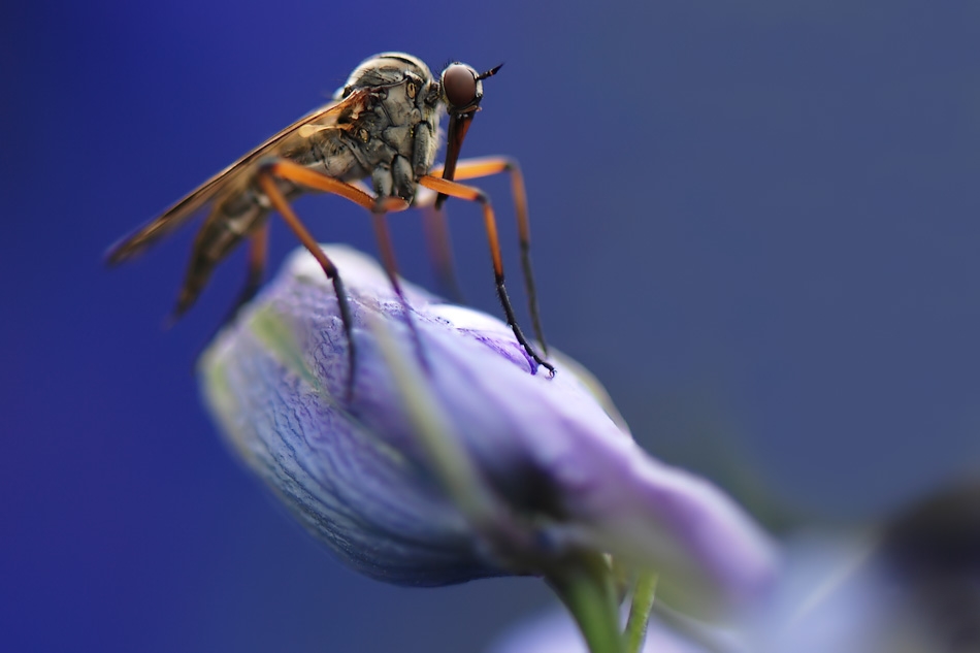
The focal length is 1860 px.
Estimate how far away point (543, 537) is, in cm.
3.1
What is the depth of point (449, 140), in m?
0.045
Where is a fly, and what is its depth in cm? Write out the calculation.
Pixel: (339, 164)
Endpoints: (110, 251), (513, 161)
Span in pixels = √((513 - 110)² + (251 - 161)²) = 413 px
Physical span ≈ 1.0 cm
Depth = focal length × physical span / span in pixels = 1860 × 1.0 / 413 = 4.5 cm
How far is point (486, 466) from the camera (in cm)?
3.1
